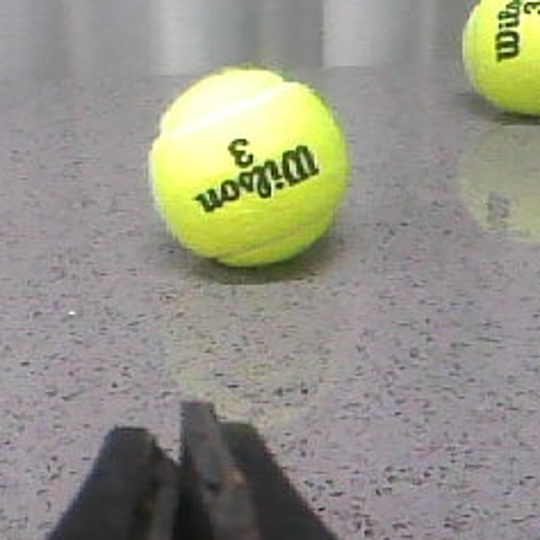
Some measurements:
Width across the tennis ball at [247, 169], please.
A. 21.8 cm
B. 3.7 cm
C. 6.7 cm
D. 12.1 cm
C.
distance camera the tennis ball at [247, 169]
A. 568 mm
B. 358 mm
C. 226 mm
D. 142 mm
B.
